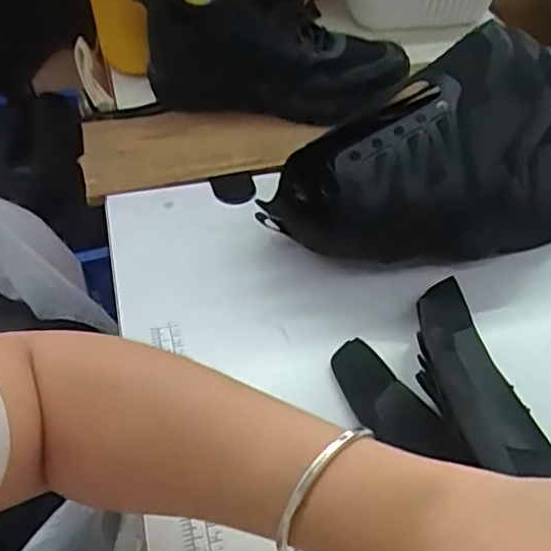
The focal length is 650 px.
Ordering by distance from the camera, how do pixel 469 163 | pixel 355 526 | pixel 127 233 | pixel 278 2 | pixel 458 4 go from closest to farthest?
pixel 355 526
pixel 469 163
pixel 127 233
pixel 278 2
pixel 458 4

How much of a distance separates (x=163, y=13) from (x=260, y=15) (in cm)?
10.1

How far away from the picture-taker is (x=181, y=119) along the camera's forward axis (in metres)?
0.67

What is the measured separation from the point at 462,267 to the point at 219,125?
0.974ft

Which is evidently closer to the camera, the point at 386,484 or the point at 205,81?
the point at 386,484

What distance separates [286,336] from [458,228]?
6.10 inches

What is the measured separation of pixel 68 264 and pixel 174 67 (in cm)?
23.0

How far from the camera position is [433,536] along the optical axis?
221 millimetres

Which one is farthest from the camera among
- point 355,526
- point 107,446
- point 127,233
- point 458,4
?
point 458,4

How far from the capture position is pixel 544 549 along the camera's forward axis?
0.18 metres

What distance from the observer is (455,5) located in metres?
0.83

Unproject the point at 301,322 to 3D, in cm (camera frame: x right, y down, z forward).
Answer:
(2.1, 3.6, 50.2)

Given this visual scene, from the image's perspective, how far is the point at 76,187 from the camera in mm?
740

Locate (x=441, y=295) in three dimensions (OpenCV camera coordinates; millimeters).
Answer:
(128, 16, 496)

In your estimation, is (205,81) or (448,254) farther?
(205,81)

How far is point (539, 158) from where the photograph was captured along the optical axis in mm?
493

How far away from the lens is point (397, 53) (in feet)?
2.13

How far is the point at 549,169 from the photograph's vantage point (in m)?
0.51

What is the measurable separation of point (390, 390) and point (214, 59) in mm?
386

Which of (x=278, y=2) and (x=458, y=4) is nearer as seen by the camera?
(x=278, y=2)

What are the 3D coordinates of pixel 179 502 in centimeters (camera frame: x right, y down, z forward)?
(-4.3, 10.2, 29.0)

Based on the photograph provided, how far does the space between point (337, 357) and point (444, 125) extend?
186 millimetres

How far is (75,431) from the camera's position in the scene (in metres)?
0.30
